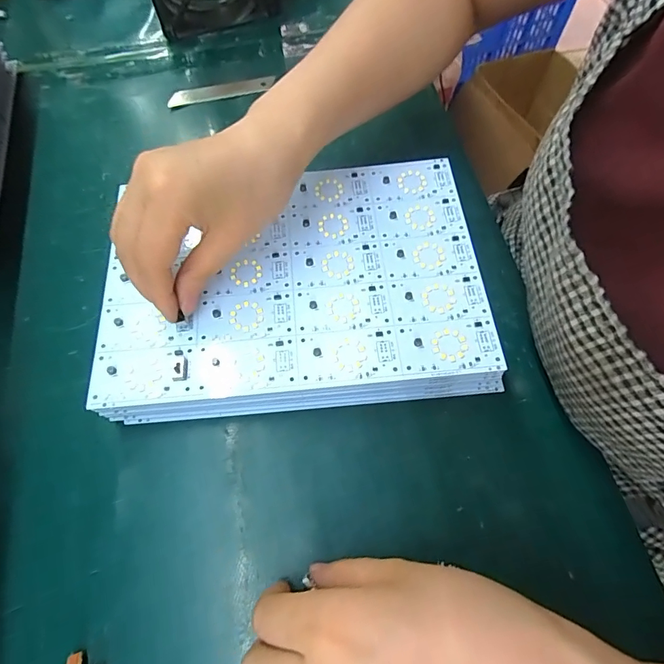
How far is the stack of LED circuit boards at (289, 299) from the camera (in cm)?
28.6
